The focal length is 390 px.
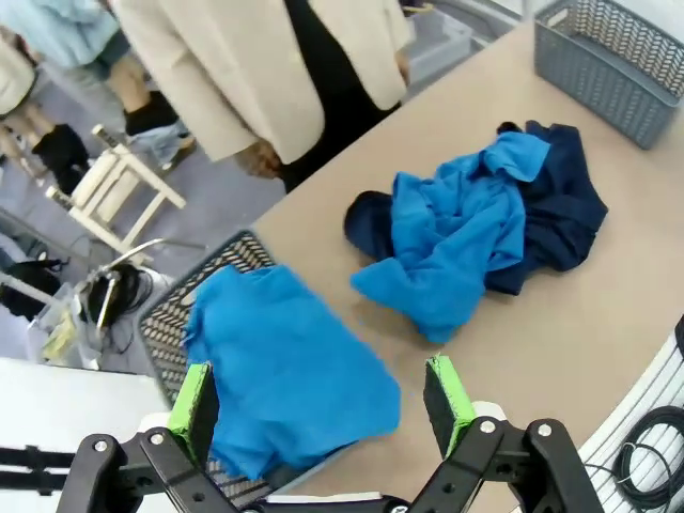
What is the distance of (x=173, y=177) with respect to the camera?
203.4 cm

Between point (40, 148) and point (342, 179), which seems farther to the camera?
point (40, 148)

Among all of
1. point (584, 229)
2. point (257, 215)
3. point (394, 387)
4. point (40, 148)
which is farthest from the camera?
point (40, 148)

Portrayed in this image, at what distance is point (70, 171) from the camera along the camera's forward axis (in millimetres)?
2213

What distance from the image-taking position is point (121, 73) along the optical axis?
1488 millimetres

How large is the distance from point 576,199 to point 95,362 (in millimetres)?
2039

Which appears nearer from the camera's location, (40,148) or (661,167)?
(661,167)

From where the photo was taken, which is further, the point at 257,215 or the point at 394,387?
the point at 257,215

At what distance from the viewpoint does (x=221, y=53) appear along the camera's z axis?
1.896 ft

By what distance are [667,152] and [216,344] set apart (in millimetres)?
756

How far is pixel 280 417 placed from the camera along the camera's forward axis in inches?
13.78

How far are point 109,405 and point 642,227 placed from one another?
5.092 feet

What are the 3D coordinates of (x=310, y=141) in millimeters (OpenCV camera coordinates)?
(-67, -256, 815)

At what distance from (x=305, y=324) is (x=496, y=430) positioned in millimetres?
269

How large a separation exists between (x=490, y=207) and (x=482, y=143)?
0.192 metres

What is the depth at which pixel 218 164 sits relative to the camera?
196.6 cm

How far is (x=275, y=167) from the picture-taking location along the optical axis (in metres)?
0.889

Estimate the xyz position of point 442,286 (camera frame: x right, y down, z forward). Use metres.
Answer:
(0.110, 0.030, 0.410)

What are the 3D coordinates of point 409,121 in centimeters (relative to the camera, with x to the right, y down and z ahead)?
(12.2, -24.5, 65.1)

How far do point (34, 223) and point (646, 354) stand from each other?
3.530m

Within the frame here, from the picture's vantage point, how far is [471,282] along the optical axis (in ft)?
1.398

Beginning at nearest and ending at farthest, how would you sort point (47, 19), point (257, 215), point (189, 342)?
1. point (189, 342)
2. point (47, 19)
3. point (257, 215)

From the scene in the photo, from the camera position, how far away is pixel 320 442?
35.3 centimetres
